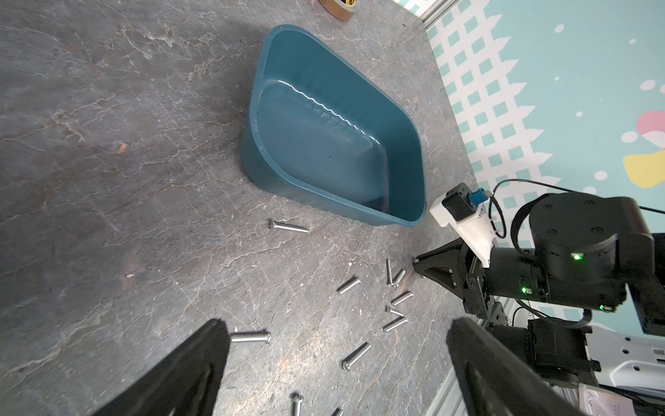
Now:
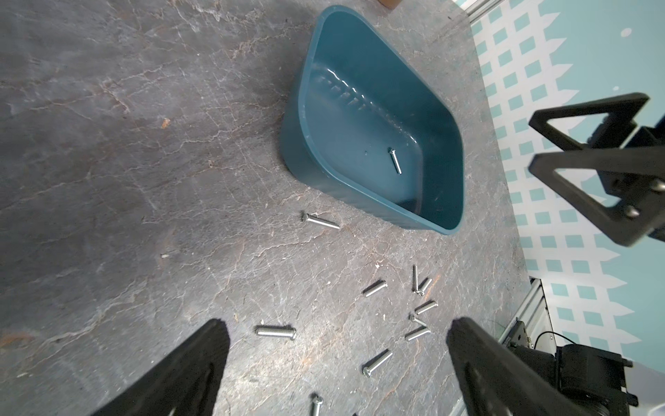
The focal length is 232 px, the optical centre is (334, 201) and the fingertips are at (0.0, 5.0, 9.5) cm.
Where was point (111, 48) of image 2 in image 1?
[61, 81]
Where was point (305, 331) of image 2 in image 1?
[281, 334]
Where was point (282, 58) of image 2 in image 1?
[238, 76]
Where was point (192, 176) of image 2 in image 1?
[153, 196]
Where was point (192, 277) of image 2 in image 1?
[160, 293]
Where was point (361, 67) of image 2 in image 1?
[316, 78]
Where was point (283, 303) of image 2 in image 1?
[256, 309]
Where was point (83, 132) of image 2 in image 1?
[36, 164]
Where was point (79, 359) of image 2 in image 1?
[45, 386]
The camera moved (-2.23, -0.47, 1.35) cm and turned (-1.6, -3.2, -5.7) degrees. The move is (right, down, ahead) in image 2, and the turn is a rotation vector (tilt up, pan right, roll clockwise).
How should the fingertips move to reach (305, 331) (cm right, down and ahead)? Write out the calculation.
In image 1: (281, 334)
Lens distortion: small
With the camera's turn undone = (281, 334) rotated by (1.6, 3.2, 5.7) degrees = (283, 319)
Shift in x = 283 - 305 = -22 px
Pixels from centre = 283 - 334 = -51 px
Depth = (focal length * move right - pixels from centre * move ahead) / shift = (232 * (-2.23) - (-51) * 1.35) / (-22) = (-517.36 - (-68.85)) / (-22) = -448.51 / (-22) = 20.4 cm
Right of the camera ≈ -2.6 cm
Down from the camera ≈ 10.7 cm
Offset = (right, down, depth) - fingertips = (-2.6, 10.7, 20.4) - (0.0, 5.0, 9.5) = (-2.6, 5.7, 10.9) cm
If I closed now, would that point be between the fingertips? no
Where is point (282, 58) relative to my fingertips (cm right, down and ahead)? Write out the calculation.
In image 1: (238, 76)
Lens distortion: small
With the camera's turn undone = (238, 76) rotated by (1.6, 3.2, 5.7) degrees = (264, 62)
Shift in x = 264 - 282 = -18 px
Pixels from centre = 264 - 334 = -70 px
Depth = (focal length * move right - pixels from centre * move ahead) / shift = (232 * (-2.23) - (-70) * 1.35) / (-18) = (-517.36 - (-94.5)) / (-18) = -422.86 / (-18) = 23.5 cm
Right of the camera ≈ -5.3 cm
Down from the camera ≈ -13.6 cm
Offset = (right, down, depth) - fingertips = (-5.3, -13.6, 23.5) - (0.0, 5.0, 9.5) = (-5.3, -18.6, 14.0) cm
If I closed now, would that point be between the fingertips? no
